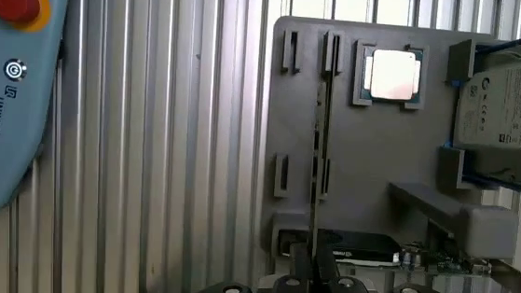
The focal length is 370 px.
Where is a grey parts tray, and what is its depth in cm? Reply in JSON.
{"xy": [378, 143], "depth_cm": 33.8}
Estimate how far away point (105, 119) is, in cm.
33.8
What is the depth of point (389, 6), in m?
0.338
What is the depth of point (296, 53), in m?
0.315
